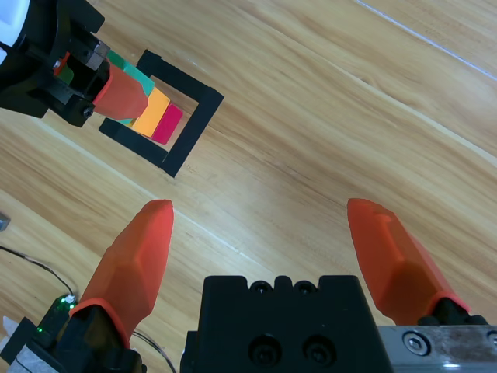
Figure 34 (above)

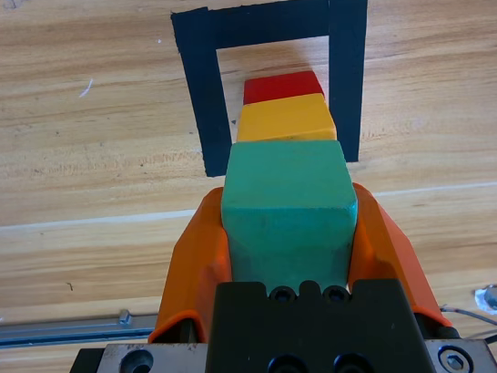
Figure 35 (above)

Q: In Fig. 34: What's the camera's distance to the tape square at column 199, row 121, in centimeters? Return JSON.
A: {"estimate_cm": 32.6}
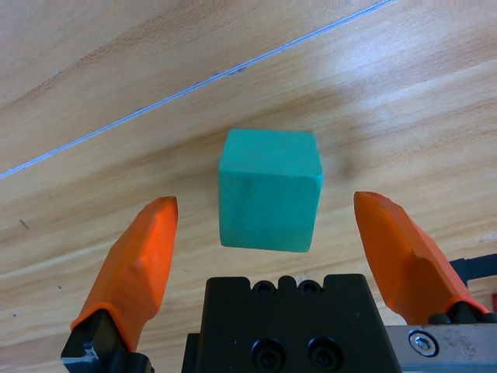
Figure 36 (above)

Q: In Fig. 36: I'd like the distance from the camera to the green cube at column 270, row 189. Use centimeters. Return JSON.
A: {"estimate_cm": 11.7}
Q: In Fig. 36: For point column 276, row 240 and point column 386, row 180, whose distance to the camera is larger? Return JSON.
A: {"estimate": "point column 386, row 180"}
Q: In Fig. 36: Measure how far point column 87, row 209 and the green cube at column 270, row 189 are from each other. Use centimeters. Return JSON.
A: {"estimate_cm": 12.8}
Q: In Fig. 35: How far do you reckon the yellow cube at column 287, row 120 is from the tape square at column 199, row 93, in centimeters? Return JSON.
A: {"estimate_cm": 8.1}
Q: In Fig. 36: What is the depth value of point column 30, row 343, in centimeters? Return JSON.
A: {"estimate_cm": 28.6}
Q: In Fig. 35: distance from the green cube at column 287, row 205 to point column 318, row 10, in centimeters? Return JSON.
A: {"estimate_cm": 12.7}
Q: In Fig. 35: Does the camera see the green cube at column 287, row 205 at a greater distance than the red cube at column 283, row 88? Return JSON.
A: {"estimate": false}
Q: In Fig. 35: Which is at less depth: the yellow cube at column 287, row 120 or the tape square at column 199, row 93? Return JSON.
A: {"estimate": "yellow cube"}
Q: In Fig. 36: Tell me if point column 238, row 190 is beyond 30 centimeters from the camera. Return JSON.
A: {"estimate": false}
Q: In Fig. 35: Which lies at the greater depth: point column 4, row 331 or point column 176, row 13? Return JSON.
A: {"estimate": "point column 4, row 331"}
